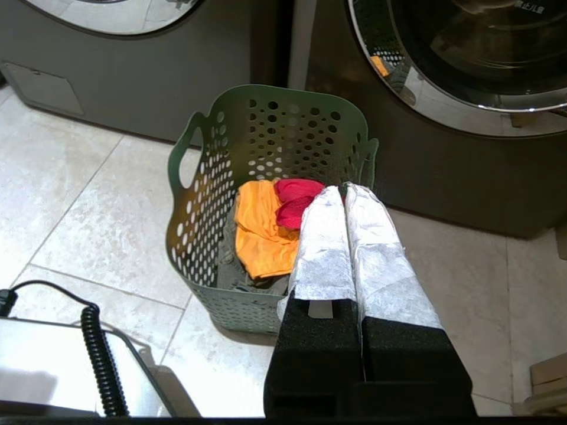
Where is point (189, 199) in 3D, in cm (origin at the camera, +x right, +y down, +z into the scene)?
(-13.5, -1.9, 56.8)

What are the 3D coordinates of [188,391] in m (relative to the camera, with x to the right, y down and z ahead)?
(-0.164, 0.313, 0.679)

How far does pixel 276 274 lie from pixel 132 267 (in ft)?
1.034

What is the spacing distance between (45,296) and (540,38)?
0.945 meters

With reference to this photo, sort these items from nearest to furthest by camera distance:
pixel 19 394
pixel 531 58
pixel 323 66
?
pixel 19 394
pixel 531 58
pixel 323 66

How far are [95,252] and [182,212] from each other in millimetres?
368

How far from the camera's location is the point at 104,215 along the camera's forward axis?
85.9 cm

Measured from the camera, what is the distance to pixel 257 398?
67.7cm

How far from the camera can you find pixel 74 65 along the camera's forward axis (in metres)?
0.836

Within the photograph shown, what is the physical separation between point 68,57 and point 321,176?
0.581 meters

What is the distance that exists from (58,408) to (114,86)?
653mm

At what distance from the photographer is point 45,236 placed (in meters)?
0.823

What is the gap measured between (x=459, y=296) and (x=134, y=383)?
65.1 centimetres

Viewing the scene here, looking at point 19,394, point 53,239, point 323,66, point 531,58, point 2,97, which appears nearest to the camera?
point 19,394

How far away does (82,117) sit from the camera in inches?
38.06

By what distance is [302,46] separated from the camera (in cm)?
67.1

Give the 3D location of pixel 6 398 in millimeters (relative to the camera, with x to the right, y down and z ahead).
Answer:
(-310, 210, 451)

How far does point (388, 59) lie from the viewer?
0.604m

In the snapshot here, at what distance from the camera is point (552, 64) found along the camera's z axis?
536mm

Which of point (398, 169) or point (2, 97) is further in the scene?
point (2, 97)

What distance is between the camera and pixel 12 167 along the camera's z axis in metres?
0.914

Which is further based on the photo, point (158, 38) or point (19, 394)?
point (158, 38)

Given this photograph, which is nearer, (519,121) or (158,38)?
(519,121)
